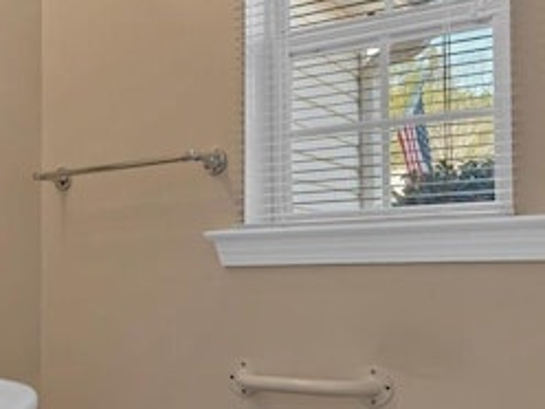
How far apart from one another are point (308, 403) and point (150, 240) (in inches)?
22.7

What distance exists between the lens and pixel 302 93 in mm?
1635

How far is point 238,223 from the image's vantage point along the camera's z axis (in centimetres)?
161

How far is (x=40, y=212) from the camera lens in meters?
1.97

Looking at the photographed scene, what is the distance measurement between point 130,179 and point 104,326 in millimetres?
387

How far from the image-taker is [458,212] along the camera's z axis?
4.56 feet

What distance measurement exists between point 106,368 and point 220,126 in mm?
693

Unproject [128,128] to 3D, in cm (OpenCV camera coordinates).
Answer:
(-36, -18, 182)

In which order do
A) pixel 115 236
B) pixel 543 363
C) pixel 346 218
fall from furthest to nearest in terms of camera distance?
pixel 115 236, pixel 346 218, pixel 543 363

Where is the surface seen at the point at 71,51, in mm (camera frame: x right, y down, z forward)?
(-537, -401, 1954)

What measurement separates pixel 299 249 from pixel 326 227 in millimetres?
84

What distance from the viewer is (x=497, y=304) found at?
1.30 m

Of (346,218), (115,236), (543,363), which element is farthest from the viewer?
(115,236)

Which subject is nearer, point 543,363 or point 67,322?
point 543,363

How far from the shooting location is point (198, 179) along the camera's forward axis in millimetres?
1682

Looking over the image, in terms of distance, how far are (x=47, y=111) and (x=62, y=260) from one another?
0.42 m

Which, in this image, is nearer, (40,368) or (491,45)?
(491,45)

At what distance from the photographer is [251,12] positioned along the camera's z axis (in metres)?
1.67

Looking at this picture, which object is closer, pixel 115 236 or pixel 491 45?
pixel 491 45

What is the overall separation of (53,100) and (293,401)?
107 cm

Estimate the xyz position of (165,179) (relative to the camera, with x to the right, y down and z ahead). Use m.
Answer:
(-0.26, -0.06, 1.74)

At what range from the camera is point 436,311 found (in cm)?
136

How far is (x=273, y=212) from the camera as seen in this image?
1.61 meters
